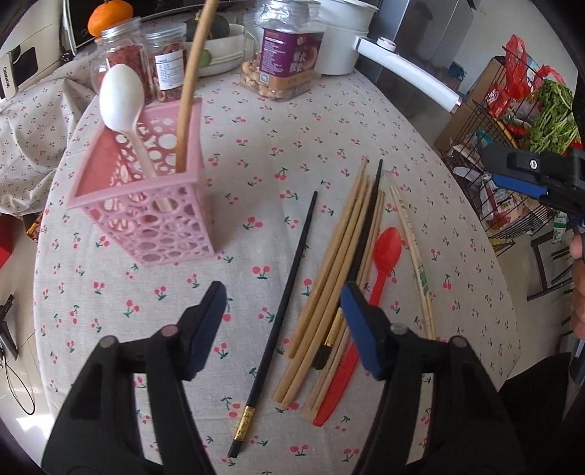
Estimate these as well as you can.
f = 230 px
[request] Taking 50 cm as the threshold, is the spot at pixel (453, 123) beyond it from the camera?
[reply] Yes.
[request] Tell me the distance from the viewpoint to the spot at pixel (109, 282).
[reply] Approximately 14.9 cm.
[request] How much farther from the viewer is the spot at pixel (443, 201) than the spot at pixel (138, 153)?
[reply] Approximately 12.3 cm.
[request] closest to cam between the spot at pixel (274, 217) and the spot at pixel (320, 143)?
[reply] The spot at pixel (274, 217).
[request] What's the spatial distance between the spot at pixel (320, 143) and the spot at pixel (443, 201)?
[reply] Approximately 18.6 cm.
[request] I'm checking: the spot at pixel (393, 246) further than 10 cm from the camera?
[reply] Yes.
